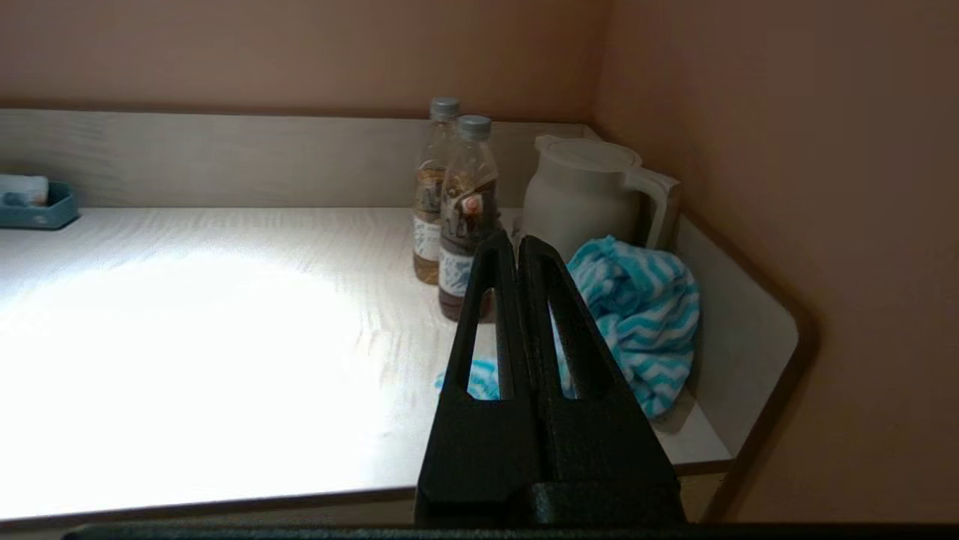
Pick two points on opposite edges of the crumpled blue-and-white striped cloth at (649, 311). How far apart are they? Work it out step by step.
Real size ≈ 15.7 cm
Edges: (610, 236), (685, 379)
Size in pixels = √((685 - 610)² + (379 - 236)²) = 161 px
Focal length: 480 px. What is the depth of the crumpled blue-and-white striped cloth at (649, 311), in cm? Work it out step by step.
Depth = focal length · real size / size in pixels = 480 · 15.7 / 161 = 46.8 cm
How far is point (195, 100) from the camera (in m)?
0.703
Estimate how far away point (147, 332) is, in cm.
53.6
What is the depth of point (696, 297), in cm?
47.1
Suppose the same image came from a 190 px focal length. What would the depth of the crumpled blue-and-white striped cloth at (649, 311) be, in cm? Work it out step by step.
Depth = focal length · real size / size in pixels = 190 · 15.7 / 161 = 18.5 cm
